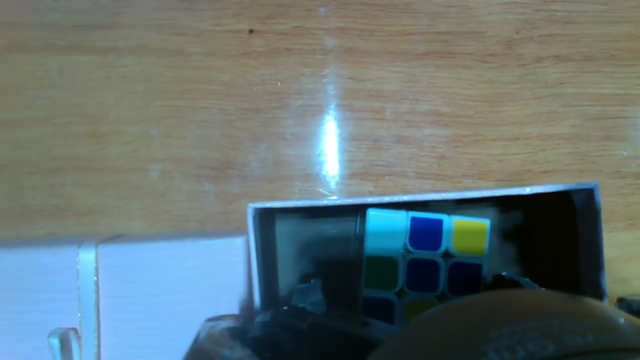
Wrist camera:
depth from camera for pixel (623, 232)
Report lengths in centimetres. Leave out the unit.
25.9
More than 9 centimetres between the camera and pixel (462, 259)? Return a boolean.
True
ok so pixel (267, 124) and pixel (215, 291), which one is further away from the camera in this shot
pixel (267, 124)
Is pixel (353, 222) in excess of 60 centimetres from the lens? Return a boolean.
False
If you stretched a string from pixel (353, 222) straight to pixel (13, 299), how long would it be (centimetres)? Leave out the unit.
17.7
